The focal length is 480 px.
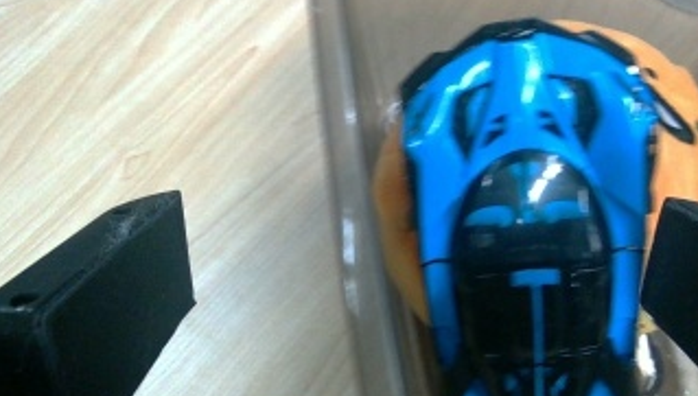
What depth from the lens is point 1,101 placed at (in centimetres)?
31.0

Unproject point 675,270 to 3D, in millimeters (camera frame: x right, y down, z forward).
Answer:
(57, 13, 80)

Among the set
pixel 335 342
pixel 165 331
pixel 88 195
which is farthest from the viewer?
pixel 88 195

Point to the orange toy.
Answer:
[692,132]

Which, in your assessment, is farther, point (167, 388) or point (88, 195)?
point (88, 195)

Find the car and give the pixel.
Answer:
(528, 206)

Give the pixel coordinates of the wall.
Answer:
[346,154]

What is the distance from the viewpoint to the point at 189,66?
304 millimetres

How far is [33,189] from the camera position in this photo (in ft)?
0.938

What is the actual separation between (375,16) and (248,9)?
0.084 meters

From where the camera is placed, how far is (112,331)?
0.231ft

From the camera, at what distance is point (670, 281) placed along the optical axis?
3.19 inches

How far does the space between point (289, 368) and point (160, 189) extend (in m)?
0.126

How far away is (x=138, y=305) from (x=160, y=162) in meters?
0.224

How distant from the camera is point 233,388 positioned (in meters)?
0.237

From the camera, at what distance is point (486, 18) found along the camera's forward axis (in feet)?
0.969

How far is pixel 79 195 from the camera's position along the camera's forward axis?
28.2 cm

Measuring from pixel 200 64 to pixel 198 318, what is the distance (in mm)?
157

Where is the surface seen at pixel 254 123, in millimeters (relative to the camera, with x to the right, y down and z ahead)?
(-55, -44, 286)
